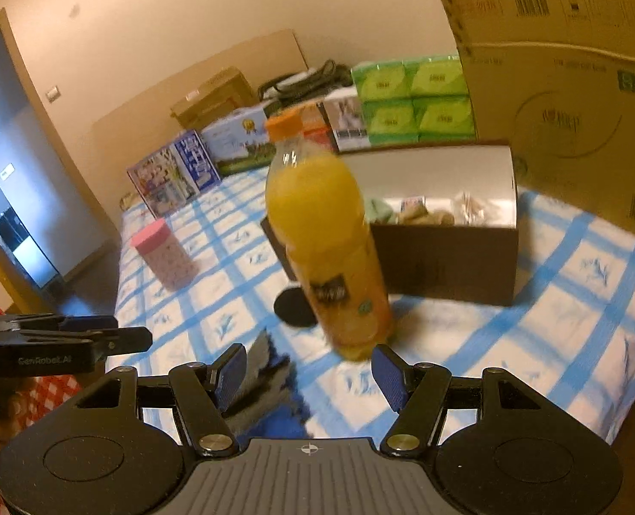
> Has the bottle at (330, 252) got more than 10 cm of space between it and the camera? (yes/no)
yes
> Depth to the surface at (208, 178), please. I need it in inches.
Depth: 42.1 in.
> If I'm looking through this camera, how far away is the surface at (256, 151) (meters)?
1.017 m or so.
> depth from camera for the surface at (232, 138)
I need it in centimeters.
100.9 cm from the camera.
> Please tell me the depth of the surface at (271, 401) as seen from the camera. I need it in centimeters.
Depth: 31.1 cm.
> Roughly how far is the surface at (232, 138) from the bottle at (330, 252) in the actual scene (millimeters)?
roughly 887 mm
